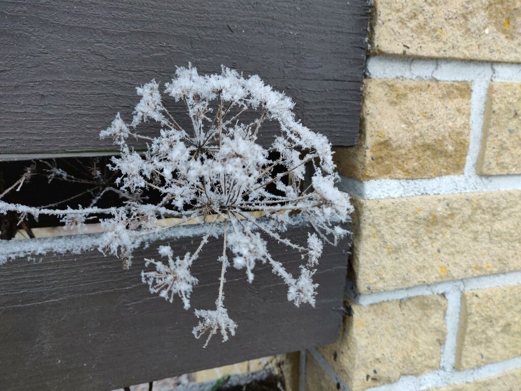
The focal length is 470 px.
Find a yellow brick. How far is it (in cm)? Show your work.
Location: (409, 131)
Edges: (335, 162), (470, 106)
Size in pixels = √((470 - 335)² + (162 - 106)²) = 146 px
Real size ≈ 9.4 cm
Distance from the camera = focal length · real size / size in pixels = 470 · 9.4 / 146 = 30.3 cm
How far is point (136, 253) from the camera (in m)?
0.275
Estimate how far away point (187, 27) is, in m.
0.257
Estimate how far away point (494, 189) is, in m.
0.332
